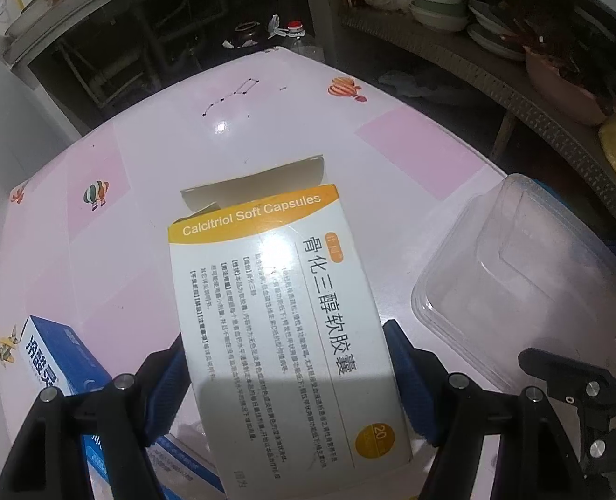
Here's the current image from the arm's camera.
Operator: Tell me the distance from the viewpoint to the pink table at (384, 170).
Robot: Looking through the camera, the pink table at (384, 170) is about 0.21 metres away.
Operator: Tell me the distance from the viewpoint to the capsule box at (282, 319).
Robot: Looking through the camera, the capsule box at (282, 319) is about 0.10 metres away.
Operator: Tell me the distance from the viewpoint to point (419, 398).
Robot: Looking through the camera, point (419, 398) is about 0.08 metres away.
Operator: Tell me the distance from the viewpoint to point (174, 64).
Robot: Looking through the camera, point (174, 64) is about 1.01 metres away.
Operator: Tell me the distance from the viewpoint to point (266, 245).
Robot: Looking through the camera, point (266, 245) is about 0.10 metres away.
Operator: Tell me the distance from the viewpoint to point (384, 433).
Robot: Looking through the camera, point (384, 433) is about 0.08 metres away.
